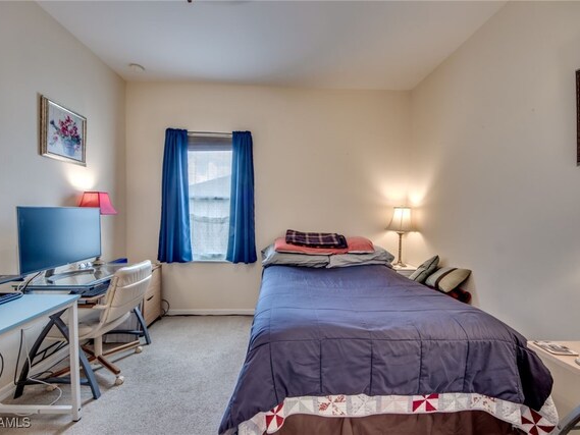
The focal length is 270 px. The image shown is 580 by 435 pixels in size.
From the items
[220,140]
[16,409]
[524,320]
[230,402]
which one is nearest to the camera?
[230,402]

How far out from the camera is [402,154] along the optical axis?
11.2ft

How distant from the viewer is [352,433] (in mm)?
1308

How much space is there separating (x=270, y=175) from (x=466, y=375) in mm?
2601

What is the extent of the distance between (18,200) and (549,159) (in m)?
3.54

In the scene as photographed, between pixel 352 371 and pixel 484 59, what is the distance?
8.52 feet

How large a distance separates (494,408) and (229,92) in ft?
11.7

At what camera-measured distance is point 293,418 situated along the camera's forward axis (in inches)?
51.1

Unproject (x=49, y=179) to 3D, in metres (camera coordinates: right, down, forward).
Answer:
(-1.92, -0.30, 2.11)

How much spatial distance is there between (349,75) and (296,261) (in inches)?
84.6

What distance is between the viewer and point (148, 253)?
3.23 metres

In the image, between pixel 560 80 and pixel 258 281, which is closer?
pixel 560 80

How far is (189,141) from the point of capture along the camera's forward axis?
323 cm

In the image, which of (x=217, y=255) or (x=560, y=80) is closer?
(x=560, y=80)

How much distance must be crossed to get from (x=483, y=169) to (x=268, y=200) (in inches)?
84.8

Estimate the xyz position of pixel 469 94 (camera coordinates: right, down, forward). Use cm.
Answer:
(159, -110, 240)

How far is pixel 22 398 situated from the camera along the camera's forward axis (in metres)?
1.78

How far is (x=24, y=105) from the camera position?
1.89 meters

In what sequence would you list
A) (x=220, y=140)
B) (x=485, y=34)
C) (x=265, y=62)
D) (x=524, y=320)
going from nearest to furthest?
(x=524, y=320) < (x=485, y=34) < (x=265, y=62) < (x=220, y=140)

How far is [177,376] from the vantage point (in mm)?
2052

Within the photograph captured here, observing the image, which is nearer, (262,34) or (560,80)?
(560,80)

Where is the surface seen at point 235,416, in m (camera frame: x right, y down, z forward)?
(-0.24, 0.87, 1.17)

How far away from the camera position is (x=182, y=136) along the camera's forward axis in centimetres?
314
